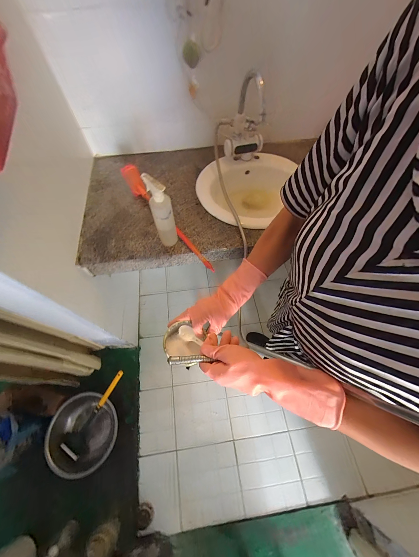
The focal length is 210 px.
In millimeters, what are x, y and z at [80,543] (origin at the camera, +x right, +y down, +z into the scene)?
(-628, 1295, 964)

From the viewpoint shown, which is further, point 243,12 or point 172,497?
point 172,497

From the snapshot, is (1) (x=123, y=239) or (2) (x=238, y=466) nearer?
(1) (x=123, y=239)

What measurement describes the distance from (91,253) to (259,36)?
1078 millimetres

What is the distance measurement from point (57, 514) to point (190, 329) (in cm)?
147.0

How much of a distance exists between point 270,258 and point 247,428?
1.089 m

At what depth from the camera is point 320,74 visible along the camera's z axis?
0.865m

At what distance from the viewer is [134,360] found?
1258 millimetres

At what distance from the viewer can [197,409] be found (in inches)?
44.26

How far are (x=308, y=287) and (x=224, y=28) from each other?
915 mm

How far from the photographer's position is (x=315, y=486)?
1.005 meters

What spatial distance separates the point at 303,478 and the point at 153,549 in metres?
0.768

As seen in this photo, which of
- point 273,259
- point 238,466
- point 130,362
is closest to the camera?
point 273,259

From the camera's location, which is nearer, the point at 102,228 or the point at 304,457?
the point at 102,228

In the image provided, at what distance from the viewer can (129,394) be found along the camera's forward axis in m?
1.188

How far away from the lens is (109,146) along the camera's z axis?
3.531 ft

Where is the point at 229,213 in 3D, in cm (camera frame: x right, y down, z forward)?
(8.0, -26.5, 86.0)

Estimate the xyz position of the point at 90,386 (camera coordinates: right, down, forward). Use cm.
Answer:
(-69.0, 63.1, 117.0)

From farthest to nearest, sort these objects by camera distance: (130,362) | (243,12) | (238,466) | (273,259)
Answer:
(130,362) > (238,466) > (243,12) > (273,259)

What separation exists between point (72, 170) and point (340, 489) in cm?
205.3

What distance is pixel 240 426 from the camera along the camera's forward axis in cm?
111.2

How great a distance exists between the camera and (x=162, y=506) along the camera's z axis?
39.99 inches

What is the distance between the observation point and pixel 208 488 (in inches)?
38.58
